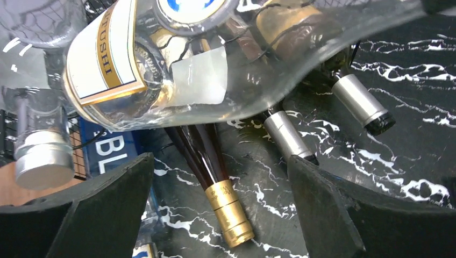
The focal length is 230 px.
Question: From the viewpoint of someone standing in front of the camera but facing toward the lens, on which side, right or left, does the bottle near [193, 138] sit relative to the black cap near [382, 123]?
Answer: Right

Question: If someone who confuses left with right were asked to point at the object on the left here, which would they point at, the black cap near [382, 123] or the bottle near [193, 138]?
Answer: The black cap

